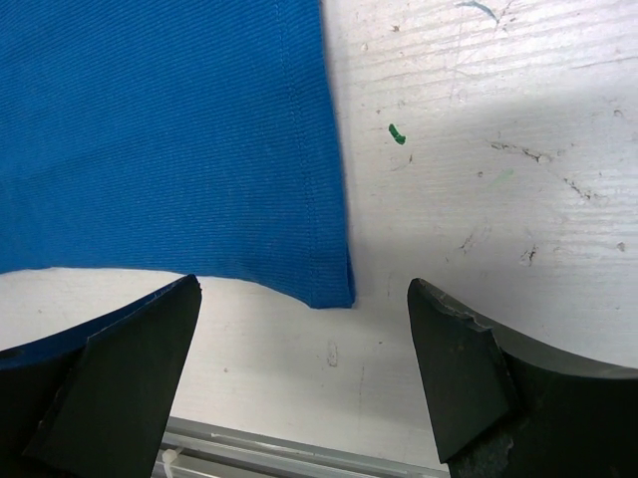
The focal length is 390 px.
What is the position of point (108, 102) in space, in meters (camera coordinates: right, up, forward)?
(-0.102, 0.069, 0.187)

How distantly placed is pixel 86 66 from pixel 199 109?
0.223 ft

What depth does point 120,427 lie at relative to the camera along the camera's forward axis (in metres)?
0.092

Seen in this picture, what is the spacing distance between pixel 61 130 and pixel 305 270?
15.3 cm

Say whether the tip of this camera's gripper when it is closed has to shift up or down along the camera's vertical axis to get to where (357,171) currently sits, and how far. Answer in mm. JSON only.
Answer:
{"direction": "up", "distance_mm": 45}

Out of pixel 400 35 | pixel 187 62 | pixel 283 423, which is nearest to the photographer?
pixel 400 35

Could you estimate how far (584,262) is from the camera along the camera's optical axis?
0.130 metres

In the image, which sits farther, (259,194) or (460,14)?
(259,194)

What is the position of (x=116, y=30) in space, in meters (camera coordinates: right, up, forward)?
(-0.091, 0.096, 0.173)

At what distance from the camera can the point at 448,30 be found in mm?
125

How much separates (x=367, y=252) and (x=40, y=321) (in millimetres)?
250

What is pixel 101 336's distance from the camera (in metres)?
0.088

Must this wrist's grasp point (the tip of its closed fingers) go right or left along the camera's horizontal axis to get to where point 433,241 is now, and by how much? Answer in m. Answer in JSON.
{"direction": "right", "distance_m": 0.049}

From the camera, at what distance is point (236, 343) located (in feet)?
0.671

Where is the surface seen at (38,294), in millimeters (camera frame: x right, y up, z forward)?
(-192, -34, 264)

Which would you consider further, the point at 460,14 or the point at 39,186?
the point at 39,186

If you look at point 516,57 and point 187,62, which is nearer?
point 516,57

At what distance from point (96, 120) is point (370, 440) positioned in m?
0.209

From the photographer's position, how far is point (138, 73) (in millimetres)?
175

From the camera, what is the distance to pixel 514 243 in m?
0.137

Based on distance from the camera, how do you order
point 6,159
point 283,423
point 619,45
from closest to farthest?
point 619,45 < point 283,423 < point 6,159

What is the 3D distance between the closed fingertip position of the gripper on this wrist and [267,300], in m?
0.044

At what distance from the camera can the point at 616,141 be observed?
117mm

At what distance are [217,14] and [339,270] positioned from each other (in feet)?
0.372

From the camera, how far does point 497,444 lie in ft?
0.251

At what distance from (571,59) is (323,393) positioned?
16.7cm

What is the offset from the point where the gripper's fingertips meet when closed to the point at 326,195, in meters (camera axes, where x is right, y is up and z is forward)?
(0.009, 0.036, 0.009)
